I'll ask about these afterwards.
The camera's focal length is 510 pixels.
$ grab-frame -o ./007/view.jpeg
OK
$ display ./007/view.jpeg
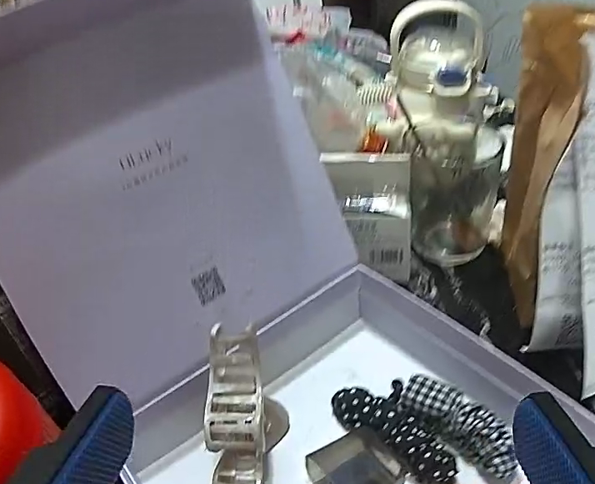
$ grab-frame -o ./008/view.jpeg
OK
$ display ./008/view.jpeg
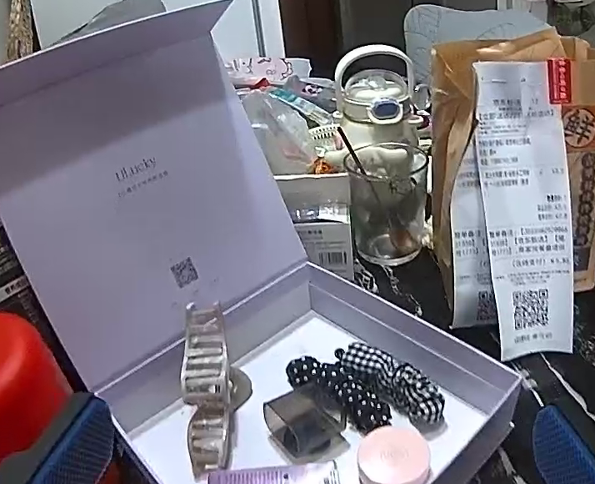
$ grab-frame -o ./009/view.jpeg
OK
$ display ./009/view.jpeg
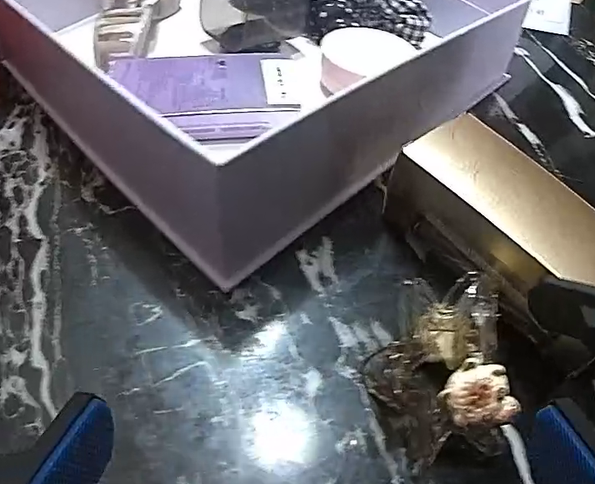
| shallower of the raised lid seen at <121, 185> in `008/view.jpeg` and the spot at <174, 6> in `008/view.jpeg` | The raised lid seen at <121, 185> in `008/view.jpeg` |
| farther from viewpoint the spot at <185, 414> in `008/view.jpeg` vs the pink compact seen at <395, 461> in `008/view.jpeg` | The spot at <185, 414> in `008/view.jpeg` |
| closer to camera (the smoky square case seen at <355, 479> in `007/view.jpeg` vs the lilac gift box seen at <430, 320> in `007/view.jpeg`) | The smoky square case |
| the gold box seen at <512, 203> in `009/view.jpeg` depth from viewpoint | 16.7 cm |
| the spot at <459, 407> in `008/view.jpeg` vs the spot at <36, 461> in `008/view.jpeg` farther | The spot at <459, 407> in `008/view.jpeg` |
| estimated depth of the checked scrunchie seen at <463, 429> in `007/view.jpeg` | 28.9 cm |
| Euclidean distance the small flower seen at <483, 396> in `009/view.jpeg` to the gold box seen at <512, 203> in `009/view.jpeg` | 7.1 cm |
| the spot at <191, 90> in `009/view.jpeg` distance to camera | 22.1 cm |
